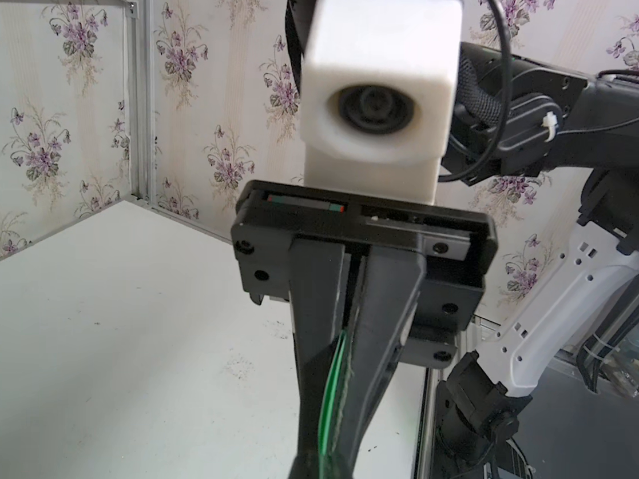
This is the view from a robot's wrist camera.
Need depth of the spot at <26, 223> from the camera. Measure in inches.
About 27.6 in
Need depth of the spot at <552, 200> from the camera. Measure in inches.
About 26.7 in
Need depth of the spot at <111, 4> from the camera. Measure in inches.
About 28.6 in
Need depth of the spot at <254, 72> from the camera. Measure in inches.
About 30.1 in
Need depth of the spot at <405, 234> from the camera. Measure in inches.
About 5.7 in
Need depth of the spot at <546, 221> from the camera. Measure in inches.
About 27.4 in
